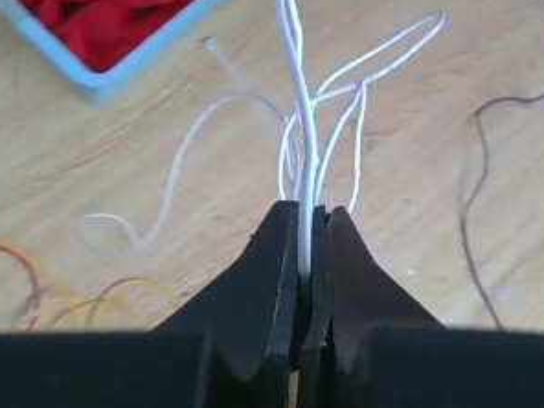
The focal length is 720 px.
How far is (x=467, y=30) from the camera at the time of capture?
24.47 inches

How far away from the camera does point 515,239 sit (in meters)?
0.592

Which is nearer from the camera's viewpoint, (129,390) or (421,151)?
(129,390)

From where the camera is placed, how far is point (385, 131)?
583 millimetres

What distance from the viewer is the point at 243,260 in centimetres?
11.0

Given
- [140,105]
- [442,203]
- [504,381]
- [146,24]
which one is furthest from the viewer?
[442,203]

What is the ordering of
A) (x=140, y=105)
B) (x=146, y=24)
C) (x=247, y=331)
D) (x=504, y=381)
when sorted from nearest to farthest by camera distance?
(x=504, y=381) → (x=247, y=331) → (x=146, y=24) → (x=140, y=105)

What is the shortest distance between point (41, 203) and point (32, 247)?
31 mm

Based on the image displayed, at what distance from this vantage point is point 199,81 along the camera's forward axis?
21.75 inches

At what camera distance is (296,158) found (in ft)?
1.836

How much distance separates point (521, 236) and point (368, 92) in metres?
0.175

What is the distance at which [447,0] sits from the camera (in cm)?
62.2

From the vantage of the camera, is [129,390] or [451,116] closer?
[129,390]

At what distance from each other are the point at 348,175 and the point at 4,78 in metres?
0.265

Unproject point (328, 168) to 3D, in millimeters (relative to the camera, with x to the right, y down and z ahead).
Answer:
(44, -29, 566)

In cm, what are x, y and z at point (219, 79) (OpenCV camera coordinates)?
(-4.0, -9.7, 55.7)

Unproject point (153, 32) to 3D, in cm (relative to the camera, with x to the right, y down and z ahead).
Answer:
(-8.0, -11.7, 48.5)

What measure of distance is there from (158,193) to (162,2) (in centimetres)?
13.7

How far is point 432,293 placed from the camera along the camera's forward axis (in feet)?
1.856

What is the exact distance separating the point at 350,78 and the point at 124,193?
0.204m

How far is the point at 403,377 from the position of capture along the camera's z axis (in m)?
0.034

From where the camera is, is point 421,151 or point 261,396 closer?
point 261,396
